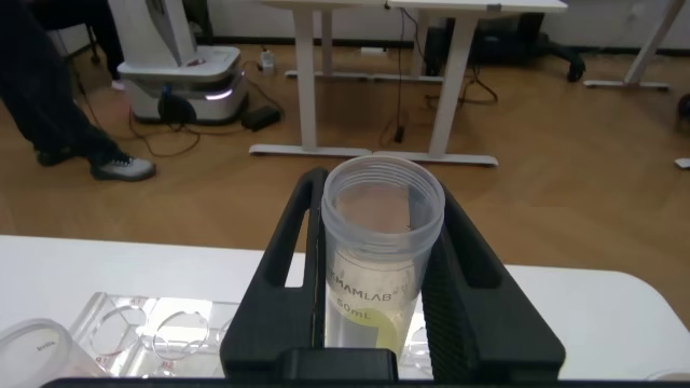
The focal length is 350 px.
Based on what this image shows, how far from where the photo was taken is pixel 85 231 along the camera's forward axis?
1.304 m

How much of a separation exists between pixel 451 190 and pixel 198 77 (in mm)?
1327

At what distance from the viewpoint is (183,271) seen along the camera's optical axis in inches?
12.60

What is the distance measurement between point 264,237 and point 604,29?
318.0 cm

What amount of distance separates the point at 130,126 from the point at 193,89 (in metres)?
0.417

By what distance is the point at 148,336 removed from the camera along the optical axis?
0.889 feet

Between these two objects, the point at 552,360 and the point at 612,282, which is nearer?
the point at 552,360

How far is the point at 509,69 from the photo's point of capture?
100.69 inches

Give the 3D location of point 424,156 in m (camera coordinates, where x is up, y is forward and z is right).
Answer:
(0.193, 1.650, 0.387)

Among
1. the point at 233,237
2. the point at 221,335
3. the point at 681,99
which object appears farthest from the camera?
the point at 681,99

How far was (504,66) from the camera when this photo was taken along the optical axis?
2.593m

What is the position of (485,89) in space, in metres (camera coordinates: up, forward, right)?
(0.706, 2.283, 0.941)

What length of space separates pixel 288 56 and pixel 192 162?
4.794 ft

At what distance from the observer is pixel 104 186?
150.2cm

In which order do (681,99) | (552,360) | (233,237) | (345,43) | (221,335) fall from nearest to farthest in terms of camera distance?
(552,360) < (221,335) < (233,237) < (681,99) < (345,43)

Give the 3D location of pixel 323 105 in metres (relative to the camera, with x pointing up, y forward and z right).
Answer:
(0.553, 2.092, -0.109)

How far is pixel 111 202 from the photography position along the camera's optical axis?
1431 mm

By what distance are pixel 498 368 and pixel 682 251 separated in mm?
1716

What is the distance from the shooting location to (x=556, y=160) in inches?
66.87

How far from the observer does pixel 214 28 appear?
2.983 meters

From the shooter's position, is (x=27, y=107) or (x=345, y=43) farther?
(x=345, y=43)

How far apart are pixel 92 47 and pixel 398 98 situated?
2492mm

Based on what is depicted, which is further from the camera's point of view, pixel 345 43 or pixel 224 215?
pixel 345 43
